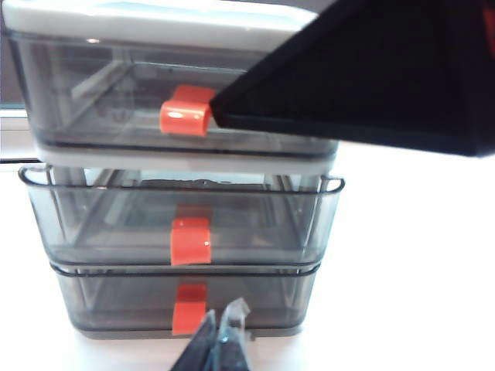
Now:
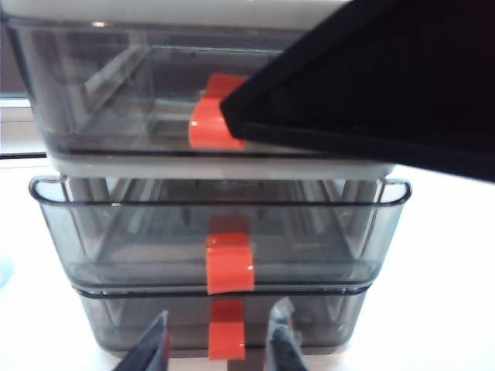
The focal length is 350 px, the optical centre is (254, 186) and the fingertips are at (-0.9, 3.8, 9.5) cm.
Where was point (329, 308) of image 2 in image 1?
[285, 290]
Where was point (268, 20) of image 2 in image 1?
[236, 41]
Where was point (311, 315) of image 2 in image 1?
[268, 297]
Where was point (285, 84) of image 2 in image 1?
[262, 84]
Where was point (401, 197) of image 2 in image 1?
[337, 187]
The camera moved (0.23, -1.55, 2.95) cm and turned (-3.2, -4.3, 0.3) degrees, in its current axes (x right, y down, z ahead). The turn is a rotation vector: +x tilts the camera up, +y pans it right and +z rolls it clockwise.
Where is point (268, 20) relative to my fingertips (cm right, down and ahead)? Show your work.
Same point in image 1: (236, 41)
Lens distortion: small
Corrected for the turn = (236, 41) rotated by (3.2, 4.3, -0.3) degrees = (261, 18)
Disparity in x = 261 - 268 = -7 px, too small to triangulate
Depth ~ 10.5 cm
Right of the camera = (x - centre x) * depth / focal length = (268 - 254) * 10.5 / 350 = 0.4 cm
Down from the camera = (y - centre y) * depth / focal length = (20 - 186) * 10.5 / 350 = -5.0 cm
Offset = (right, down, depth) - fingertips = (0.4, -5.0, 10.5) - (-0.9, 3.8, 9.5) = (1.3, -8.8, 1.0) cm
Would the fingertips close on that exact spot? no
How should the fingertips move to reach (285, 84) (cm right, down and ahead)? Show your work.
Same point in image 1: (262, 84)
Lens distortion: small
Corrected for the turn = (262, 84) rotated by (3.2, 4.3, -0.3) degrees = (288, 62)
Disparity in y = 62 - 84 = -22 px
Pixels from centre = 62 - 186 = -124 px
Depth = (focal length * move down - pixels from centre * move ahead) / disparity = (350 * (-1.55) - (-124) * 2.95) / (-22) = (-542.5 - (-365.8)) / (-22) = -176.7 / (-22) = 8.0 cm
Right of the camera = (x - centre x) * depth / focal length = (285 - 254) * 8.0 / 350 = 0.7 cm
Down from the camera = (y - centre y) * depth / focal length = (84 - 186) * 8.0 / 350 = -2.3 cm
Offset = (right, down, depth) - fingertips = (0.7, -2.3, 8.0) - (-0.9, 3.8, 9.5) = (1.6, -6.1, -1.5) cm
Would the fingertips close on that exact spot? no
